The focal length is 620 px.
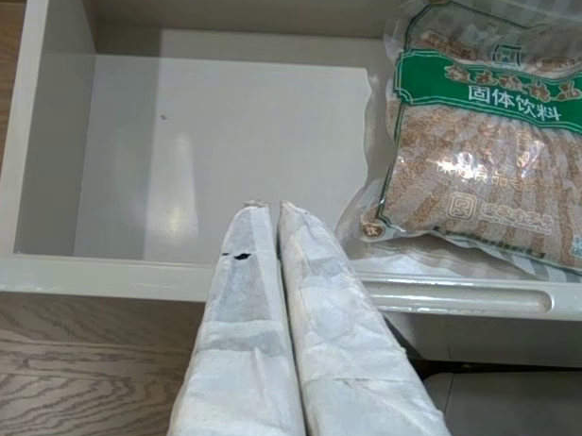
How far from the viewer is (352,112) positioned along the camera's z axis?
611mm

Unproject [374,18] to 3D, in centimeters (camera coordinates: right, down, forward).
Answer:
(7.5, -18.5, 58.8)

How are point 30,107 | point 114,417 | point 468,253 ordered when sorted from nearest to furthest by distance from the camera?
point 30,107 < point 468,253 < point 114,417

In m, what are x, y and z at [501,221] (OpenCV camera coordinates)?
(0.178, 0.003, 0.547)

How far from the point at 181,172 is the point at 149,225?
60mm

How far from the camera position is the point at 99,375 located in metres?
0.88

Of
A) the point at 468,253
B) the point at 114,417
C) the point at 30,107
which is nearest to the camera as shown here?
the point at 30,107

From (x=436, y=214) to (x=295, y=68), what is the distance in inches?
7.93

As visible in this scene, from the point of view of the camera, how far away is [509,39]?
1.940 ft

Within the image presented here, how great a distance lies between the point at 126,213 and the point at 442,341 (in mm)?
313

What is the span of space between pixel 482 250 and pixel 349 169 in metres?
0.14

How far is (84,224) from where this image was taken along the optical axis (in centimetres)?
56.9

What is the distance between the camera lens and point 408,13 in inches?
22.81

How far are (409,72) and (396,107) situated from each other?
3.4 centimetres

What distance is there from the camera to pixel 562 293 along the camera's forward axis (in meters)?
0.36

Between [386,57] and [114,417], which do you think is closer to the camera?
[386,57]

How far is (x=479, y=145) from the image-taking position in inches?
21.81

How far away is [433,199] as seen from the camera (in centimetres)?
54.7

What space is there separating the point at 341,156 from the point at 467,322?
0.26 m

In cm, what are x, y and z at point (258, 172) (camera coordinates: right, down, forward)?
(-3.3, -4.4, 59.1)

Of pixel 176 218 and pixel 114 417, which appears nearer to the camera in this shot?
pixel 176 218

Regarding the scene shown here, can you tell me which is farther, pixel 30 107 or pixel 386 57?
pixel 386 57

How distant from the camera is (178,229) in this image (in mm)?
572
